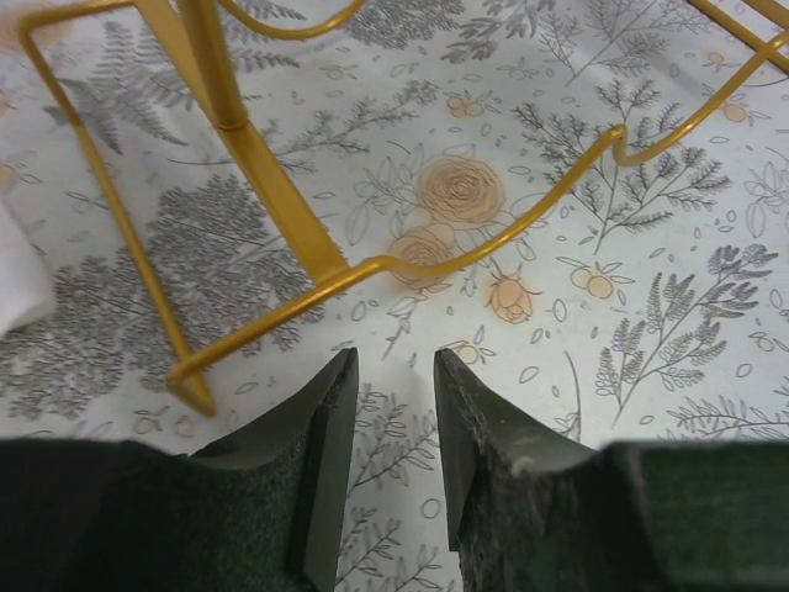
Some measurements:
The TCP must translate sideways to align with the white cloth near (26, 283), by 125 mm left.
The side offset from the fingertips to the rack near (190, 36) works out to 56 mm left.
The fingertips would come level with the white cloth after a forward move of 26 mm.
